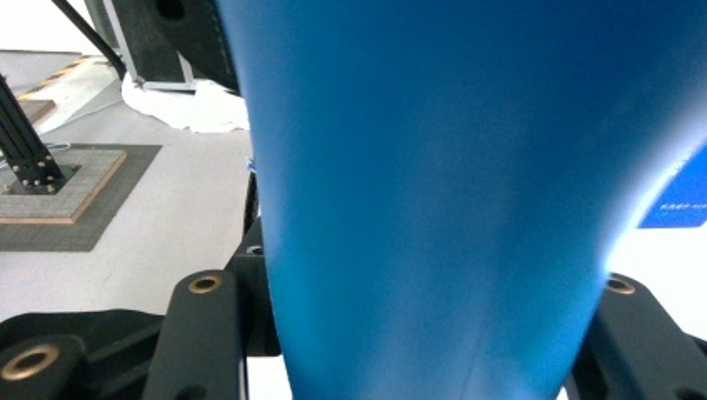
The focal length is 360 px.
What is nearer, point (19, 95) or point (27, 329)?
point (27, 329)

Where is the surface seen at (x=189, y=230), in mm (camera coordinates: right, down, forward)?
(-526, 101, 1161)

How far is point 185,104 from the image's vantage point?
5.260 ft

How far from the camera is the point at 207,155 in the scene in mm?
1473

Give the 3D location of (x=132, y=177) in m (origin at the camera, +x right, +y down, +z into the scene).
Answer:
(-0.826, -0.083, 1.351)

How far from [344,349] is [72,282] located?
1.229m

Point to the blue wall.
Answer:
[442, 207]

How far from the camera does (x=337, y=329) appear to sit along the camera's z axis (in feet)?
0.199

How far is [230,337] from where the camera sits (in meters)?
0.063

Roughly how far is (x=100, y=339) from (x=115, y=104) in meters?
1.836

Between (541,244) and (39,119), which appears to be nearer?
(541,244)

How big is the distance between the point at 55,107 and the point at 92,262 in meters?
1.082

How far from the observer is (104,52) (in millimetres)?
1664

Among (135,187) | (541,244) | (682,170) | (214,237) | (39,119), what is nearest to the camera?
(541,244)

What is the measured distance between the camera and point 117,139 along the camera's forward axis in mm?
1539

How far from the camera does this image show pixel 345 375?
0.217 feet

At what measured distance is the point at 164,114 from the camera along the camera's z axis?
5.310 feet
